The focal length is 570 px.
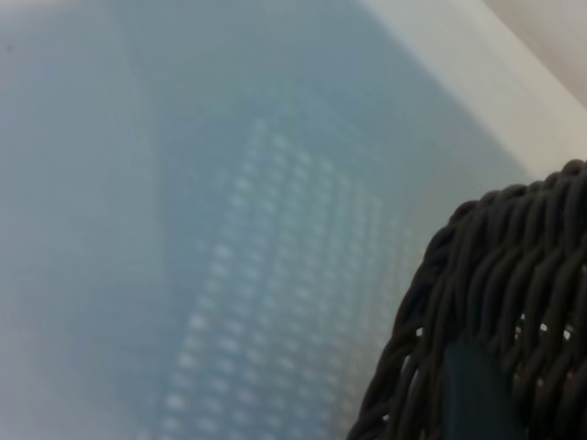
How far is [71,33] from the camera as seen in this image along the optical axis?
186 millimetres

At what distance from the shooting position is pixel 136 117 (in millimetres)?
195

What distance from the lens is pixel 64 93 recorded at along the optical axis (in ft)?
0.597

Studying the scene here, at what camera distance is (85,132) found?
0.184m
